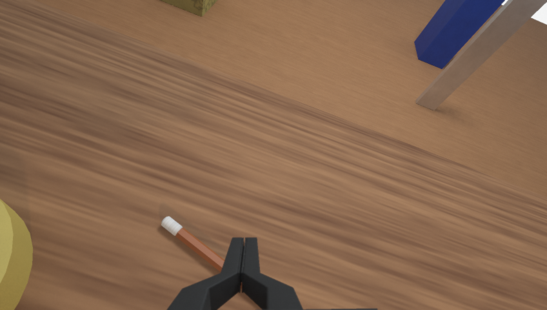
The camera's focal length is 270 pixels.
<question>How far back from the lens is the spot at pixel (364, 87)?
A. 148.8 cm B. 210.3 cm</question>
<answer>A</answer>
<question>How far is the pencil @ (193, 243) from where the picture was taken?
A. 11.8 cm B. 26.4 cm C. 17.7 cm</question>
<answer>C</answer>
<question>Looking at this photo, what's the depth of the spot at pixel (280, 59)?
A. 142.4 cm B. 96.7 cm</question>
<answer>A</answer>
